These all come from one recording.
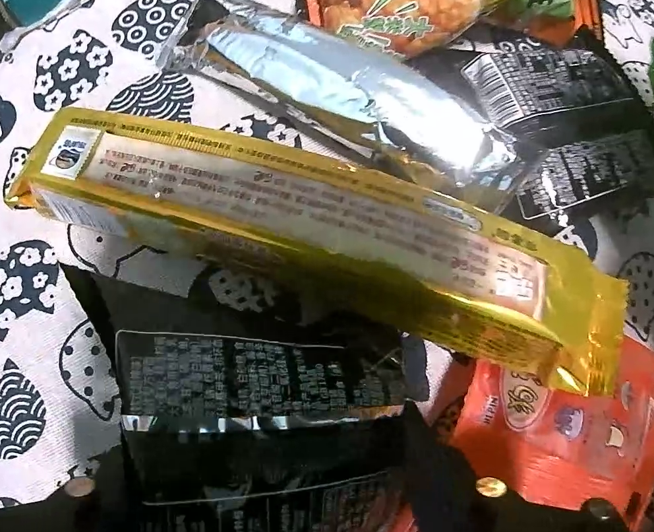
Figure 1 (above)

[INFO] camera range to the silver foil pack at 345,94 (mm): 123
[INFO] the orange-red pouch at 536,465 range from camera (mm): 104
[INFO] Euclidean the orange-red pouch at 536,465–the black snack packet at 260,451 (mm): 88
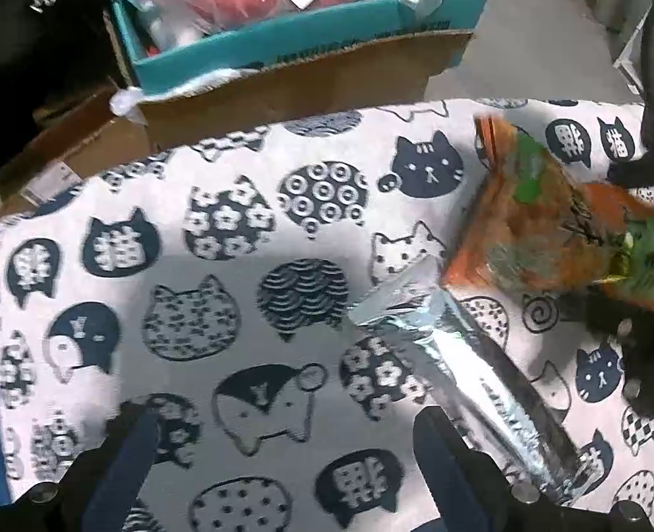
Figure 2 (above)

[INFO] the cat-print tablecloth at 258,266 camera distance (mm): 179
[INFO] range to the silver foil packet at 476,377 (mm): 153
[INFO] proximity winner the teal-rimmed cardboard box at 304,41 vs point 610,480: point 610,480
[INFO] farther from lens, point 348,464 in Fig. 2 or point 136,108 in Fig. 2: point 136,108 in Fig. 2
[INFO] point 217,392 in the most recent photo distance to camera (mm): 158
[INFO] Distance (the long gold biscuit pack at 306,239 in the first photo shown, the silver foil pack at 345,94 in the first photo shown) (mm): 56
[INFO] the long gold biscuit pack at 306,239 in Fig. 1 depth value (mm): 101
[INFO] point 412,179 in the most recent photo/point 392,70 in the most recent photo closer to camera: point 412,179 in the most recent photo
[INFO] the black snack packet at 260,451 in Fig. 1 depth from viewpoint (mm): 81
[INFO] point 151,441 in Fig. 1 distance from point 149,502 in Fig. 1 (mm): 13
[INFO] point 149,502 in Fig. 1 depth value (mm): 65
